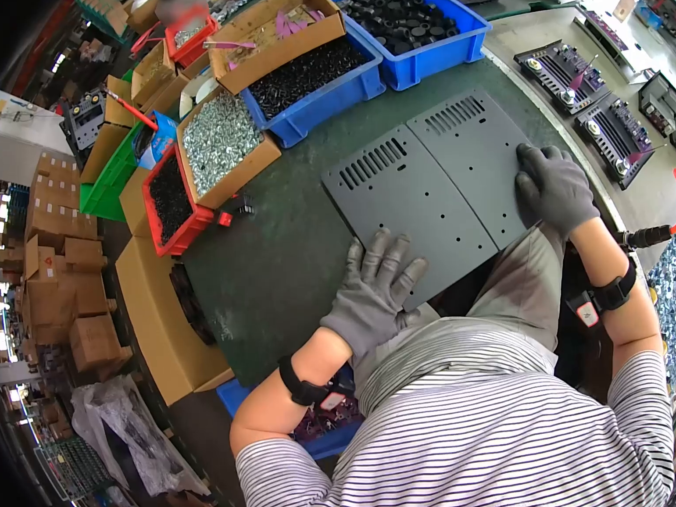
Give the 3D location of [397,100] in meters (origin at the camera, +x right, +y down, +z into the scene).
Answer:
(0.089, -0.249, 0.378)

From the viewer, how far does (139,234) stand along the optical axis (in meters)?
0.748

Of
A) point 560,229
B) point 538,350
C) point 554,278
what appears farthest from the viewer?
point 554,278

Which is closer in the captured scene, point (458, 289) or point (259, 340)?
point (259, 340)

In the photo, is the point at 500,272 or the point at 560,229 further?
the point at 500,272

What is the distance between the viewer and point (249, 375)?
1.356 feet

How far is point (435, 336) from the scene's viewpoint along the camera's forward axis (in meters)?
0.401

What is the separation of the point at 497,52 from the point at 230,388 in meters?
1.044

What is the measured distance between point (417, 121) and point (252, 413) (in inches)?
18.42

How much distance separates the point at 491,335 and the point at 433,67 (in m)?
0.453

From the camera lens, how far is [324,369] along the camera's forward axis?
310 millimetres

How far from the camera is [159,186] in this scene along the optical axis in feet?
1.553

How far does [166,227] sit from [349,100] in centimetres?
41.4

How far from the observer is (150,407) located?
1.600 metres

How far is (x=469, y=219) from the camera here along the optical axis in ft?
1.065

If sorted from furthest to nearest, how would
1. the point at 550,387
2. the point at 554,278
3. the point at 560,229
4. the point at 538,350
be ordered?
the point at 554,278 > the point at 538,350 > the point at 560,229 > the point at 550,387

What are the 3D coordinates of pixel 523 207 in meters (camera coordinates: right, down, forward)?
(0.251, -0.066, 0.301)

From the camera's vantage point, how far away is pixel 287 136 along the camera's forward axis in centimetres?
39.9

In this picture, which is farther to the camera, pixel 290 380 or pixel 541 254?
pixel 541 254

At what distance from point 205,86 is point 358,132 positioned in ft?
1.341

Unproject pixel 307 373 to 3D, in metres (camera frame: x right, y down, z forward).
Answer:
(-0.040, 0.146, 0.307)

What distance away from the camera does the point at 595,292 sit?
221 mm

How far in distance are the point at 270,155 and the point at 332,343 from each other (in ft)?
0.997
